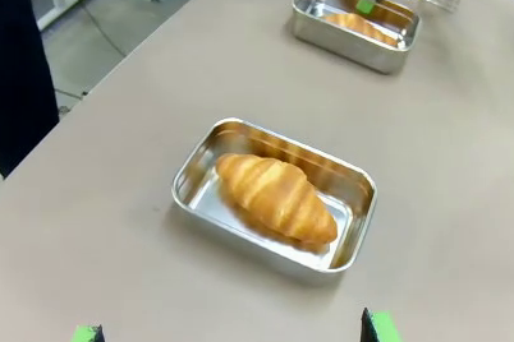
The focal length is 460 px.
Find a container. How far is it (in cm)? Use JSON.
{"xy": [347, 190], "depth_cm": 48.1}
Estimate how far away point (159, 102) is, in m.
0.565
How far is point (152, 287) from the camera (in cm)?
43.2
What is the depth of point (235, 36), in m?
0.650
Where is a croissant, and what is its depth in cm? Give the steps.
Pixel: (270, 188)
Edges: (228, 154), (332, 239)
Size in the image = √((332 − 228)² + (239 − 154)²) = 134 px
Physical size ≈ 14.0 cm
Depth = focal length × physical size / size in the image = 460 × 14.0 / 134 = 48.1 cm
